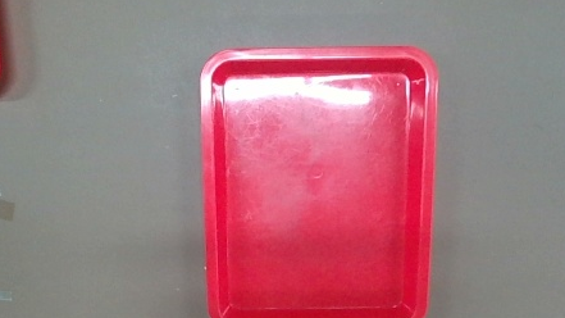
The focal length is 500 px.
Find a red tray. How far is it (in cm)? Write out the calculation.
Location: (319, 135)
Endpoints: (204, 191), (432, 191)
Size in the image = 432 - 204 = 228 px
Physical size ≈ 26.1 cm
Distance from the camera = focal length * physical size / size in the image = 500 * 26.1 / 228 = 57.2 cm
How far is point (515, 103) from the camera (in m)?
0.57
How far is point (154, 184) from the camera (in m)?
0.60
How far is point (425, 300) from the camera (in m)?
0.59
